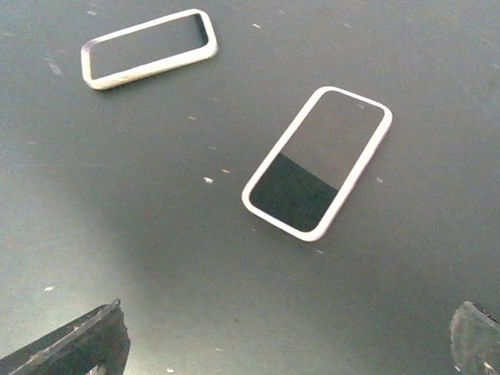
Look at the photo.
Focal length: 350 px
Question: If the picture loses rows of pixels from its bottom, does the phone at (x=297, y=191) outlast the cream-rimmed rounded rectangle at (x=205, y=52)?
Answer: No.

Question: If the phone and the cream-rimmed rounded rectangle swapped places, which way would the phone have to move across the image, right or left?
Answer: Left.

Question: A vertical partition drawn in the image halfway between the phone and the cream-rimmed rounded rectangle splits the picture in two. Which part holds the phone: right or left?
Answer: Right.

